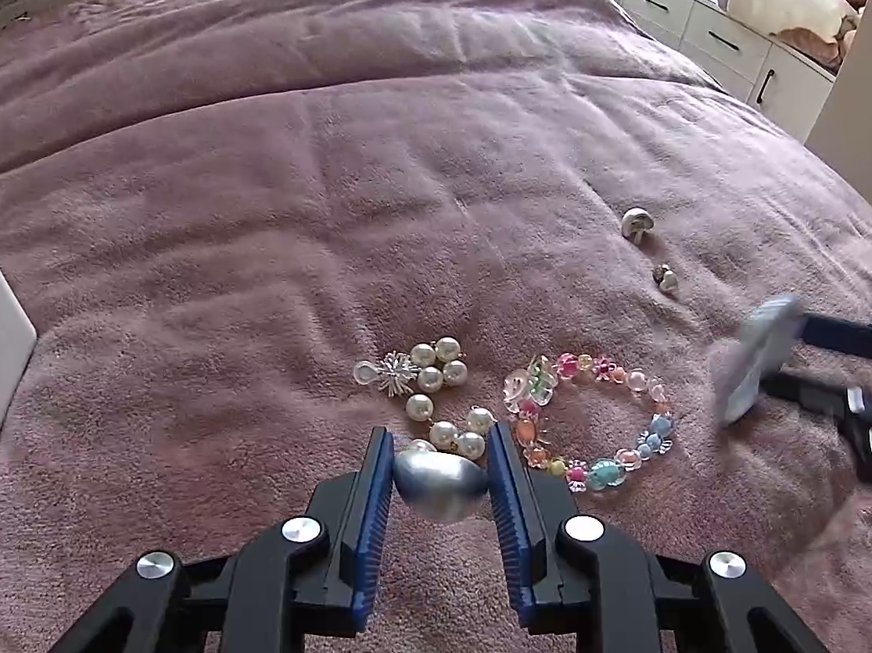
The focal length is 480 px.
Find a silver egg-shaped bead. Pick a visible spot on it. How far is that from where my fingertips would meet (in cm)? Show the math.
Where the fingertips would meet: pixel (430, 444), depth ≈ 13.1 cm
Silver egg-shaped bead: pixel (438, 487), depth ≈ 10.5 cm
Forward = object depth - fingertip depth = 10.5 - 13.1 = -2.6 cm
Right of the fingertips ≈ 0.2 cm
Down from the fingertips ≈ 0.4 cm
Straight-line distance = sqrt(forward^2 + right^2 + down^2) = sqrt((-2.6)^2 + 0.2^2 + 0.4^2) = 2.6 cm
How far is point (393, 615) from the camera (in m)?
0.14
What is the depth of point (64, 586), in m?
0.12
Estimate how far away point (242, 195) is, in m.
0.28
